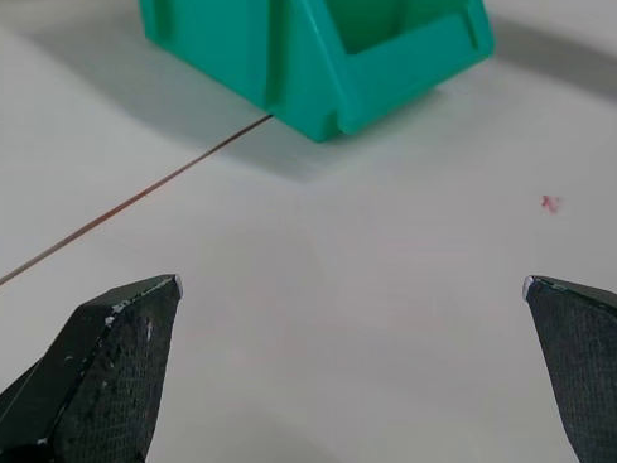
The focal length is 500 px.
From the viewpoint of this photo, the spot at pixel <400, 54> is 220 millimetres away.
Relative to the camera, the spot at pixel <560, 337> sits at a depth of 88 millimetres.
Comparing the spot at pixel <173, 144> and the spot at pixel <573, 428>, the smaller distance from the camera belongs to the spot at pixel <573, 428>.
Ranking the spot at pixel <598, 307> and the spot at pixel <294, 126> by depth, the farther comes out as the spot at pixel <294, 126>.
A straight line from the spot at pixel <294, 126> to the spot at pixel <560, 337> would be 169 millimetres long.
The depth of the spot at pixel <252, 23> is 213 millimetres.
The spot at pixel <252, 23> and the spot at pixel <173, 144> sit about 62 millimetres from each other.
The estimated distance from the spot at pixel <598, 307> to the spot at pixel <400, 54> is 168 millimetres.
